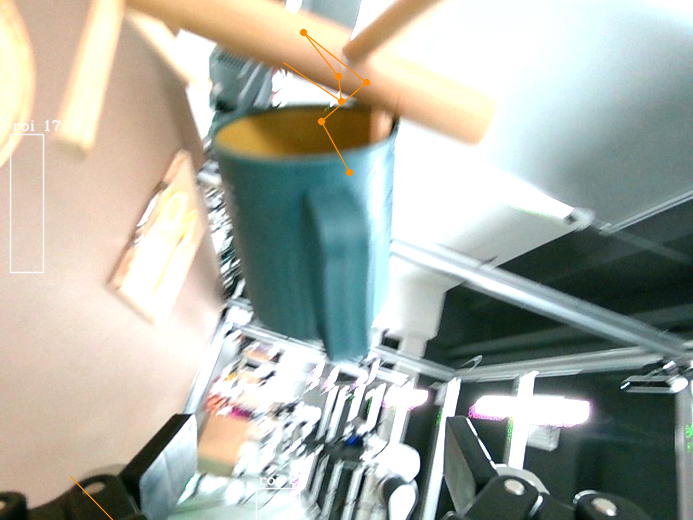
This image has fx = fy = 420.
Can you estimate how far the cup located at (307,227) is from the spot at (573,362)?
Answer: Just about 1388 millimetres.
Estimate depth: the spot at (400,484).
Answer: It's roughly 1146 millimetres from the lens.
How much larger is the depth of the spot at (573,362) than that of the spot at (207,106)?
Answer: It's 572 millimetres deeper.
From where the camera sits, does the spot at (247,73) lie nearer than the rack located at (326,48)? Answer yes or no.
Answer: no
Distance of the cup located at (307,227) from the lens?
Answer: The camera is 170 millimetres from the cup located at (307,227).
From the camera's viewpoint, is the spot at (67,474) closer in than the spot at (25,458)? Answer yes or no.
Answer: no
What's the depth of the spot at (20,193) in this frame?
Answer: 346 millimetres from the camera.
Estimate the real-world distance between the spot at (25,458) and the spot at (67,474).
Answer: They're about 202 millimetres apart.
